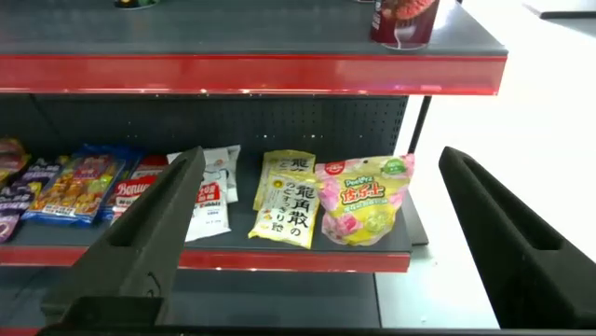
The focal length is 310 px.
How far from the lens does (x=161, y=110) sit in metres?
0.749

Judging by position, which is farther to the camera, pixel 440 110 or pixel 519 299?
pixel 440 110

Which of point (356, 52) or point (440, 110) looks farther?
point (440, 110)

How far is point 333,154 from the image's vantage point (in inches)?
32.99

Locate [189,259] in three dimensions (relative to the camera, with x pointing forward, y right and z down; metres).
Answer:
(0.646, -0.232, 0.192)

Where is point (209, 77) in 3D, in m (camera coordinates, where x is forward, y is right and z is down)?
(0.333, -0.097, -0.100)

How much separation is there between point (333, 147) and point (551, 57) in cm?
215.4

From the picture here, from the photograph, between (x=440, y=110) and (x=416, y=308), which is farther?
(x=440, y=110)

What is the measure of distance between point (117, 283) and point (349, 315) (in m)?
0.968

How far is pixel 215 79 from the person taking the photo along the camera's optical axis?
1.094 feet

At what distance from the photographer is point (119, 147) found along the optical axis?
81.2cm

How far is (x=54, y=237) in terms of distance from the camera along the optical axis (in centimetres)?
65.6

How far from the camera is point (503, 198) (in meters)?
0.095

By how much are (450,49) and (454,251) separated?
1.046 metres

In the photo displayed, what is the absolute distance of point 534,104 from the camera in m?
1.767

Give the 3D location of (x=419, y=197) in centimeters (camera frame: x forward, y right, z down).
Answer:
(132.2, 51.8, 12.4)

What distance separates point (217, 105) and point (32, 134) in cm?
52.9

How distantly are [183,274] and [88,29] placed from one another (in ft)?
2.714

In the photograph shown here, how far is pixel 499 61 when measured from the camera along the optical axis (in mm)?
320

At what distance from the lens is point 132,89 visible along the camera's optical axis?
0.341 meters

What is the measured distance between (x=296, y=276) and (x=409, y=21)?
86.4 cm

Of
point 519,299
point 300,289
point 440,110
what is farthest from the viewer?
point 440,110

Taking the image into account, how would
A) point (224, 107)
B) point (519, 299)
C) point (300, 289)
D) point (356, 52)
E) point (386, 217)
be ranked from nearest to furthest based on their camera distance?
1. point (519, 299)
2. point (356, 52)
3. point (386, 217)
4. point (224, 107)
5. point (300, 289)
